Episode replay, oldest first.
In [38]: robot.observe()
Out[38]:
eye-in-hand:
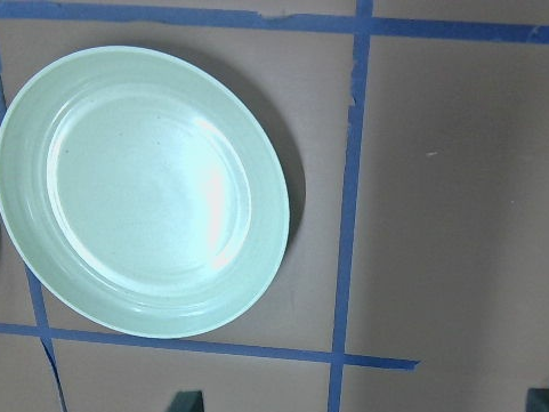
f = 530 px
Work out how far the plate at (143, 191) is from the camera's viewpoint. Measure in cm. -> 36.8 cm
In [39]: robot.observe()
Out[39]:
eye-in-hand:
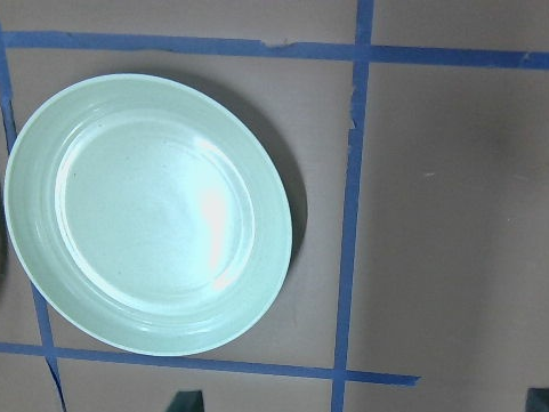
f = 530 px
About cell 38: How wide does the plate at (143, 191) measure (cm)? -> 19.7 cm
